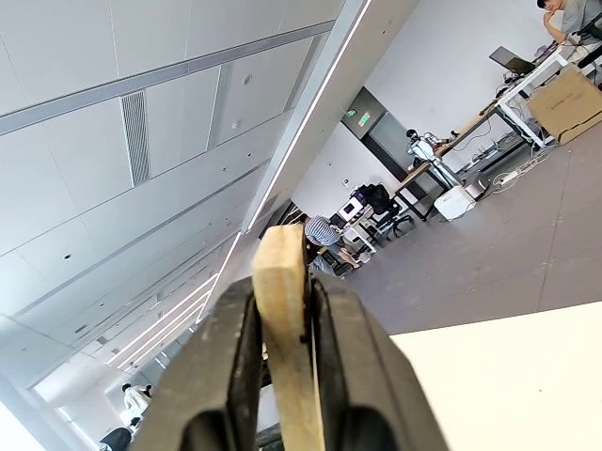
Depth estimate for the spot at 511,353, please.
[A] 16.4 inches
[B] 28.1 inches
A

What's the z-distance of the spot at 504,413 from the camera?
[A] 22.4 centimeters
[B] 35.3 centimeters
B

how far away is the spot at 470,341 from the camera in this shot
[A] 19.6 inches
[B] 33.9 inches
A

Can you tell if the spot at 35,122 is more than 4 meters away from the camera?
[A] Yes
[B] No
B

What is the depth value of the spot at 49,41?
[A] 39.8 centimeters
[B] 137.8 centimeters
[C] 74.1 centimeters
B

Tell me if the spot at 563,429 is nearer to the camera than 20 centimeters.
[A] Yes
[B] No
B

